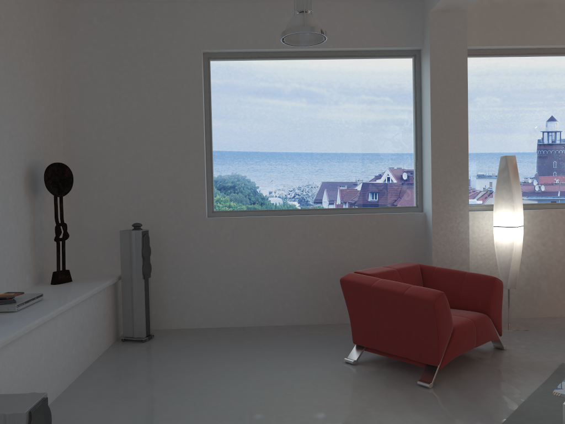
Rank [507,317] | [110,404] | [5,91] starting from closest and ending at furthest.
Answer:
[110,404], [5,91], [507,317]

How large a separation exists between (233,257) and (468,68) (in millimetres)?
3354

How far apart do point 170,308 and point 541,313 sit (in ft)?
13.5

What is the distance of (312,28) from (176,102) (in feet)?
6.46

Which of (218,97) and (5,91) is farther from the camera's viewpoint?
(218,97)

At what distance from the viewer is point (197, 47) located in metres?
5.24

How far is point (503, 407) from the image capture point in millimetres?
3213

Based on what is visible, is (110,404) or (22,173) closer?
(110,404)

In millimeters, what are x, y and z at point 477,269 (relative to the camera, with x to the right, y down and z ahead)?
(2161, 633, 5422)

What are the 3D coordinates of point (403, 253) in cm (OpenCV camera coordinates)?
(133, 46, 538)

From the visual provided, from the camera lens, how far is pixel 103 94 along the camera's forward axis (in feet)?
17.1

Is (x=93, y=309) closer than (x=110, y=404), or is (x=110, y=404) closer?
(x=110, y=404)

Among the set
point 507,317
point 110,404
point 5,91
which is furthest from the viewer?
point 507,317

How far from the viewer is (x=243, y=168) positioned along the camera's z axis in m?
5.43

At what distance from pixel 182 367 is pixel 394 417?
1.85 meters

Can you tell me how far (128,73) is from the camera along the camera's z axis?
5223 millimetres

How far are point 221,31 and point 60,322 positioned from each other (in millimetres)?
3337

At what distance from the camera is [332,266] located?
5.36 m

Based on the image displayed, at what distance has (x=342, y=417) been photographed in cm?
312

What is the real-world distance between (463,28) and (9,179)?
15.2 ft

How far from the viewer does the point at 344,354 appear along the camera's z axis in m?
4.36

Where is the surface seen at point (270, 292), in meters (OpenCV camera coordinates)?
(-0.14, 0.88, 5.35)

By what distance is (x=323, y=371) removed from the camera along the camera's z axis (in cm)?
395
